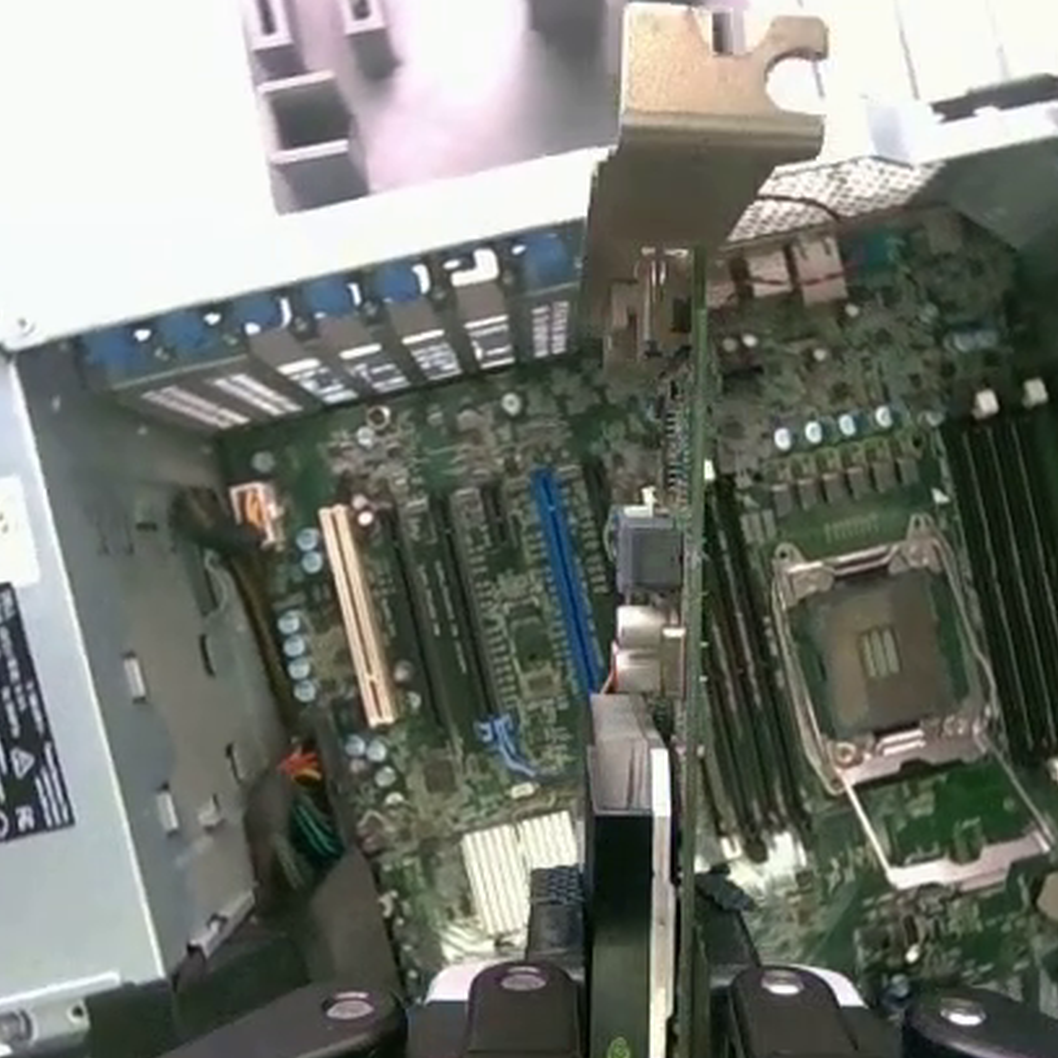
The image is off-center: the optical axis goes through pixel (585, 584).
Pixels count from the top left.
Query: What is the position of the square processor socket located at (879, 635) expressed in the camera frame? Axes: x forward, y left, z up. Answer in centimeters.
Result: (40.9, -11.8, -2.1)
